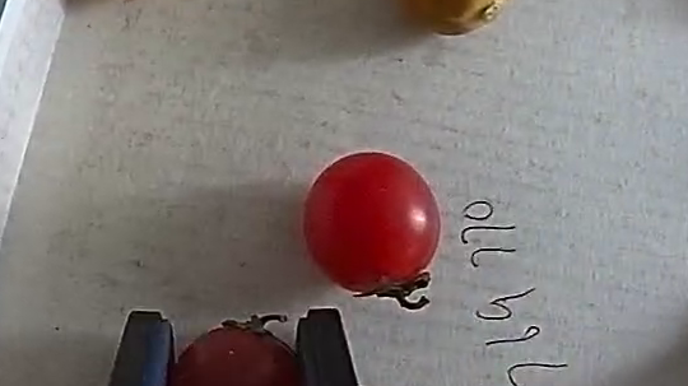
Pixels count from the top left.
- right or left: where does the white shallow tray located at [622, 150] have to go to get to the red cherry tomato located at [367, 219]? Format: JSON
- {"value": "left"}
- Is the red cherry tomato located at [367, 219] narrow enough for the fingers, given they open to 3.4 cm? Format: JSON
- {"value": true}
